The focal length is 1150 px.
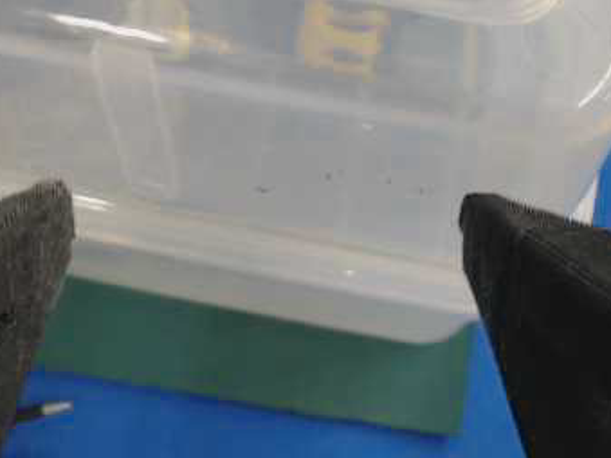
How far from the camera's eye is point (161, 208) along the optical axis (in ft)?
0.706

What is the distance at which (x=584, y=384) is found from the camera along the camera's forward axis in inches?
5.38

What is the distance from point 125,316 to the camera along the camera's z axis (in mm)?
286

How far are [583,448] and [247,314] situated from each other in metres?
0.161

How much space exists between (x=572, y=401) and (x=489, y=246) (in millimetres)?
25

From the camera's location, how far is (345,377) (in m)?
0.283

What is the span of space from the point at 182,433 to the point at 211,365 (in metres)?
0.018

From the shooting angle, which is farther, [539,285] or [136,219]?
[136,219]

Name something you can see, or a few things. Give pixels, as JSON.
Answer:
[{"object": "tool box", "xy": [242, 62]}]

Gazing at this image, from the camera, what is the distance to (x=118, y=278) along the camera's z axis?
11.11 inches

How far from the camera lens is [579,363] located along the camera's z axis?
0.399 feet

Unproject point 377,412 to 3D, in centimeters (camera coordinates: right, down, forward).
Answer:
(1.7, 4.4, 28.1)

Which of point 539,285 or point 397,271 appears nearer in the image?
point 539,285

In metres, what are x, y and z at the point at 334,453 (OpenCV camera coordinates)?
(0.007, 0.054, 0.279)

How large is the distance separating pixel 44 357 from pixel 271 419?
0.058 m

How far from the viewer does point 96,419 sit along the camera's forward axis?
279mm

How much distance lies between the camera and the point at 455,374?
0.286 m

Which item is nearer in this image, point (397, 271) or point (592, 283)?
point (592, 283)
